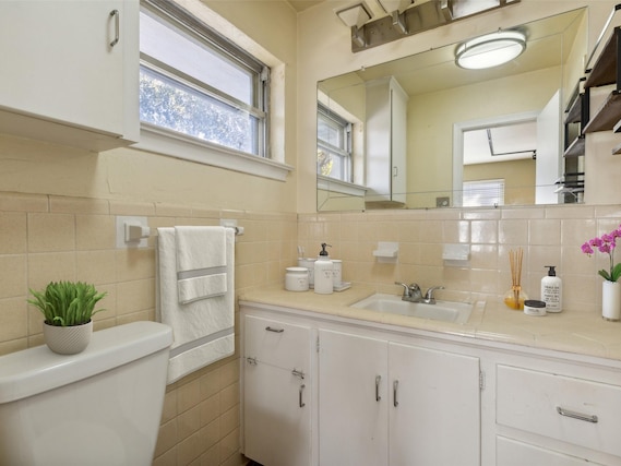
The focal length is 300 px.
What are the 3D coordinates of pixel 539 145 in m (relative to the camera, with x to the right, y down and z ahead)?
(1.05, -0.40, 1.38)

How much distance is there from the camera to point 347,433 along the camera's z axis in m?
1.22

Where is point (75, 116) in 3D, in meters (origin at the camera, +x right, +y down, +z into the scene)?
(-0.57, -0.29, 0.75)

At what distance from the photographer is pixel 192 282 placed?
119 cm

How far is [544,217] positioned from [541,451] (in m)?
0.90

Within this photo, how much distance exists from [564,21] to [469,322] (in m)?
1.38

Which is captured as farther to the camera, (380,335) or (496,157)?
(496,157)

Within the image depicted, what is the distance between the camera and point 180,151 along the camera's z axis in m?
1.29

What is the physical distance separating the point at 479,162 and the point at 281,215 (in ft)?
3.60

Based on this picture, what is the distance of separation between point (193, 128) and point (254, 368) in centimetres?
119

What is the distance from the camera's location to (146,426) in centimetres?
94

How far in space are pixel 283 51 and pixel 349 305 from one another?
157 cm

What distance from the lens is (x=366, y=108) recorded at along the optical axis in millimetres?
1819

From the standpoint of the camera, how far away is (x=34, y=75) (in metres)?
0.68

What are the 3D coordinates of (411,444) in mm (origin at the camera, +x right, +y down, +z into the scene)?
(366, 762, 1091)

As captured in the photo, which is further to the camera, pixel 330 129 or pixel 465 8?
pixel 330 129

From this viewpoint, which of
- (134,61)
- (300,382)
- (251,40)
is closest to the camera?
(134,61)

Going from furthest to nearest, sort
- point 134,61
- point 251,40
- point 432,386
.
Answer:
point 251,40
point 432,386
point 134,61

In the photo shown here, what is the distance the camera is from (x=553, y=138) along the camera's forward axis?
135cm

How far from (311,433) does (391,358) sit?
524 millimetres

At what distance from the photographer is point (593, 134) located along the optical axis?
1.23 meters

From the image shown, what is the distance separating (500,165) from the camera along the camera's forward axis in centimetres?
144

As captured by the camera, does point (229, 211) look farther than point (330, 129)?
No
